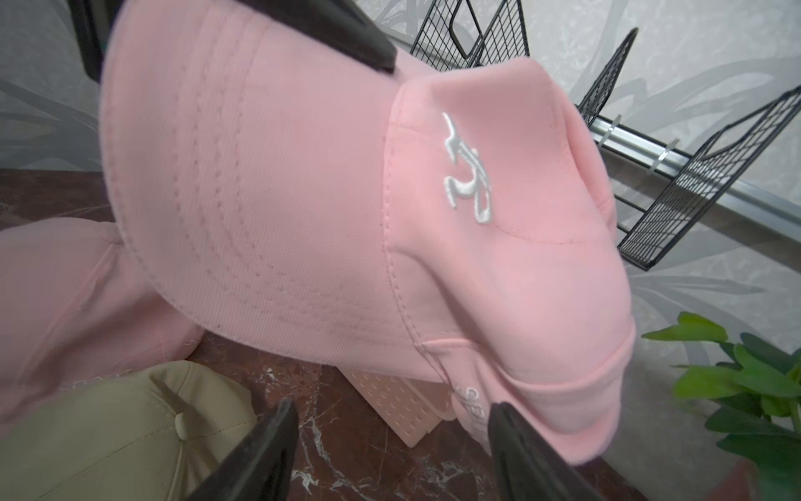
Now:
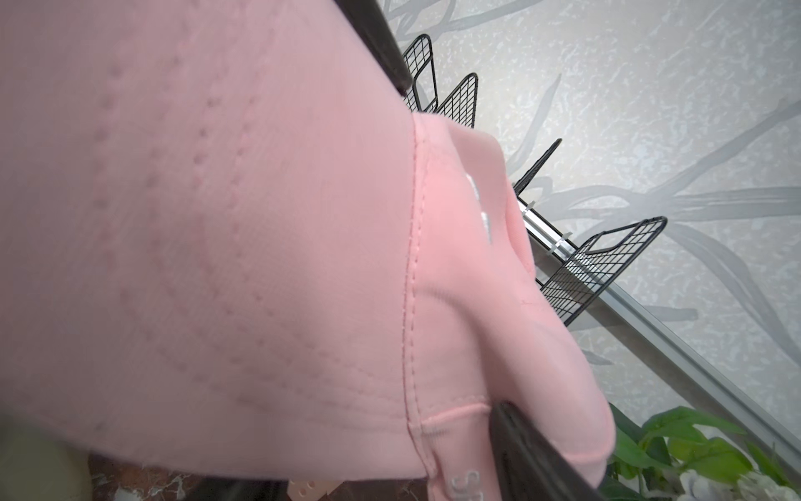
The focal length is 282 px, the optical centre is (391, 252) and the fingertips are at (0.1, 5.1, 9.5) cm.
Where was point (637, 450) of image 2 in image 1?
[784, 381]
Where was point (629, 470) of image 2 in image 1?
[774, 403]
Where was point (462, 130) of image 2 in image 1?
[468, 78]
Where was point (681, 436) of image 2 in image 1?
out of view
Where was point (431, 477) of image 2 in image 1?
[446, 384]
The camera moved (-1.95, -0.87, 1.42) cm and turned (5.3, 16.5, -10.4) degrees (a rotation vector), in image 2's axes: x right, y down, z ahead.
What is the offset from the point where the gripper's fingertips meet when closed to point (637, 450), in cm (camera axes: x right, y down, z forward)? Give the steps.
In image 1: (784, 381)
Lens distortion: small
Corrected for the turn = (784, 381) rotated by (-5.3, -16.5, 10.4) degrees = (599, 423)
Disparity in x = 599 - 637 = -38 px
Pixels from centre = 599 - 391 = 208 px
Depth = (focal length * move right - pixels from centre * move ahead) / disparity = (282 * (-1.95) - 208 * 1.42) / (-38) = (-549.9 - 295.36) / (-38) = -845.26 / (-38) = 22.2 cm
Right of the camera ≈ 19.5 cm
Down from the camera ≈ 14.6 cm
Offset = (right, down, depth) - fingertips = (19.5, 14.6, 22.2) - (0.1, 5.1, 9.5) = (19.4, 9.5, 12.7) cm
If I closed now, would that point be between the fingertips? no
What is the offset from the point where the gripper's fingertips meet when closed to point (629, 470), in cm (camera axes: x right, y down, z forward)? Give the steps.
In image 1: (774, 403)
Lens distortion: small
Corrected for the turn = (774, 403) rotated by (-5.3, -16.5, 10.4) degrees = (592, 441)
Disparity in x = 592 - 629 = -37 px
Pixels from centre = 592 - 391 = 201 px
Depth = (focal length * move right - pixels from centre * move ahead) / disparity = (282 * (-1.95) - 201 * 1.42) / (-37) = (-549.9 - 285.42) / (-37) = -835.32 / (-37) = 22.6 cm
Right of the camera ≈ 19.2 cm
Down from the camera ≈ 16.3 cm
Offset = (right, down, depth) - fingertips = (19.2, 16.3, 22.6) - (0.1, 5.1, 9.5) = (19.1, 11.2, 13.1) cm
If I closed now, would that point be between the fingertips? no
